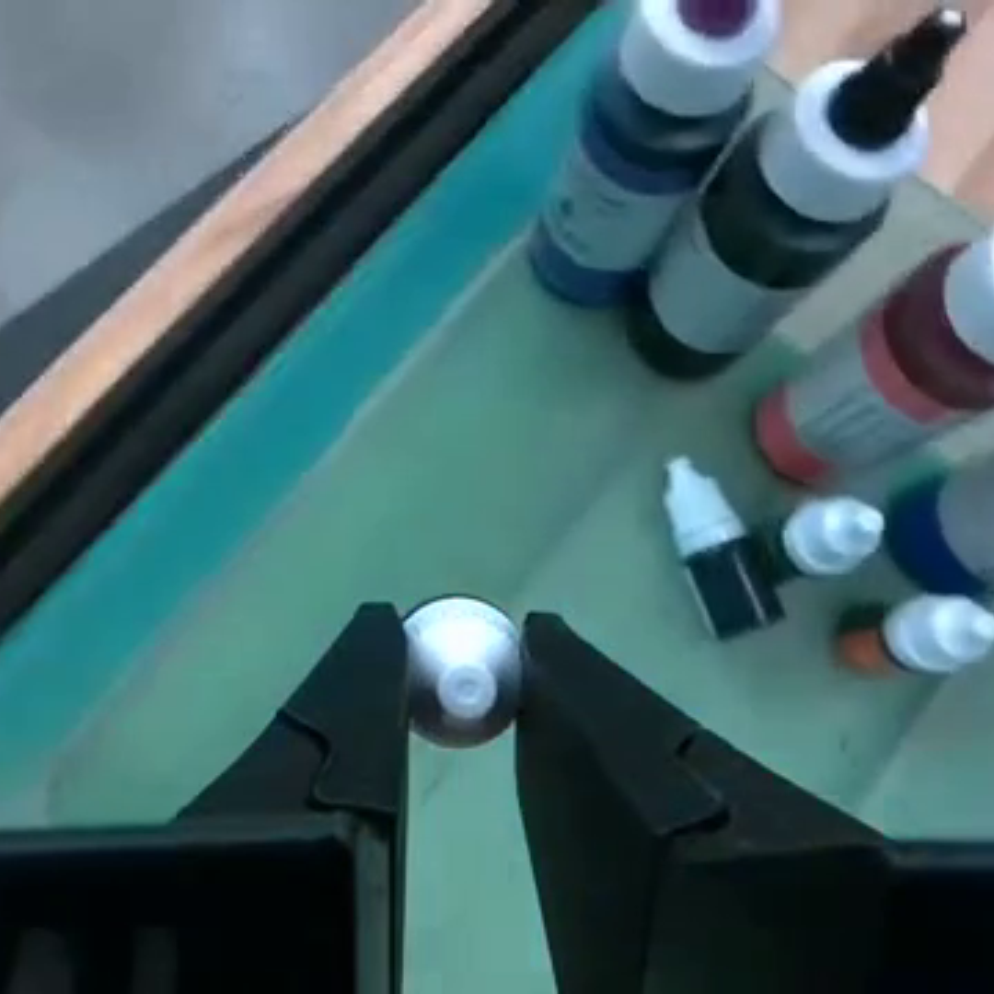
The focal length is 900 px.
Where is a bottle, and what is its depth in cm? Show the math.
Pixel: (793, 202)
Endpoints: (746, 131), (860, 244)
Apparent span = sqrt((860 - 746)**2 + (244 - 131)**2) = 161 px
Physical span ~ 3.4 cm
Depth = focal length * physical span / apparent span = 900 * 3.4 / 161 = 19.0 cm
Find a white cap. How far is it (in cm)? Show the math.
Pixel: (688, 67)
Endpoints: (619, 57), (766, 57)
Apparent span = 766 - 619 = 147 px
Physical span ~ 2.8 cm
Depth = focal length * physical span / apparent span = 900 * 2.8 / 147 = 17.1 cm
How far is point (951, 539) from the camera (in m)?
0.23
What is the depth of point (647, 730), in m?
0.07
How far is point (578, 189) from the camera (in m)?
0.22
